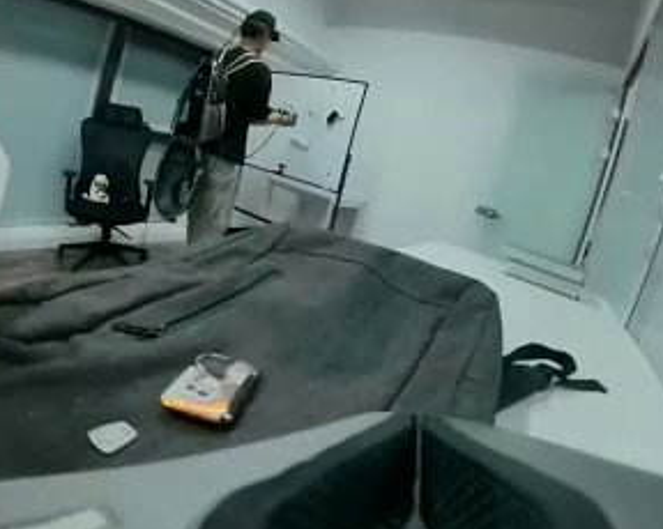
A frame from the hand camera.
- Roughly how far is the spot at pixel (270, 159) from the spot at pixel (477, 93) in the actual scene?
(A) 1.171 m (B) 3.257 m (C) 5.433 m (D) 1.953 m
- D
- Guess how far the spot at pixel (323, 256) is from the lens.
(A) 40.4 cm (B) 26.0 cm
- A
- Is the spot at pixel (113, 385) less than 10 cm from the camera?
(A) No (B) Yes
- A
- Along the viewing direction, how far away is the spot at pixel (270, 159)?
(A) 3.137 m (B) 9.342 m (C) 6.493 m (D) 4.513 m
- A
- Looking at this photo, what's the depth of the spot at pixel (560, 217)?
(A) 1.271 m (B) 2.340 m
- B
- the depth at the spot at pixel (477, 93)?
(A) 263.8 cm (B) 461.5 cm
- A
